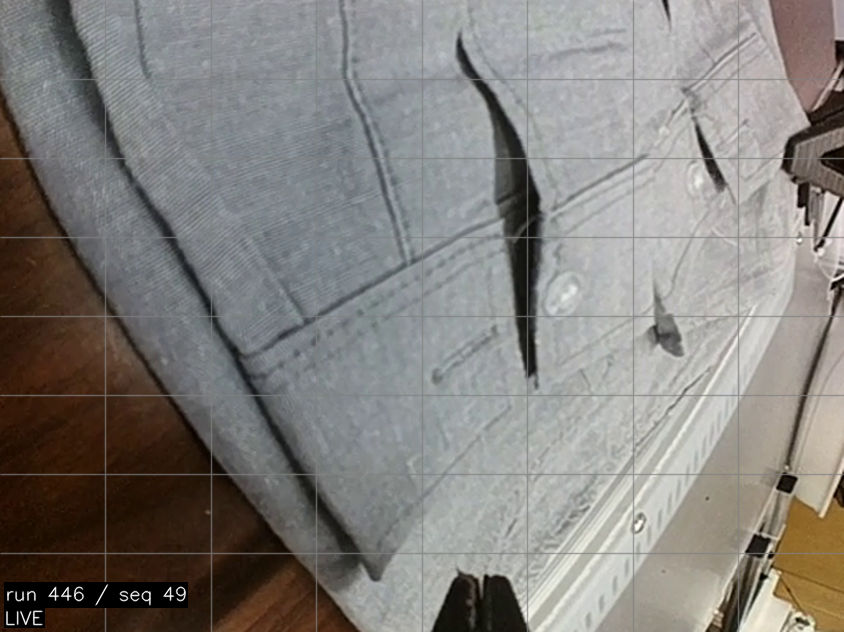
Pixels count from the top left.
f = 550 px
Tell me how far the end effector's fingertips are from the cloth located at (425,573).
~3.0 centimeters.

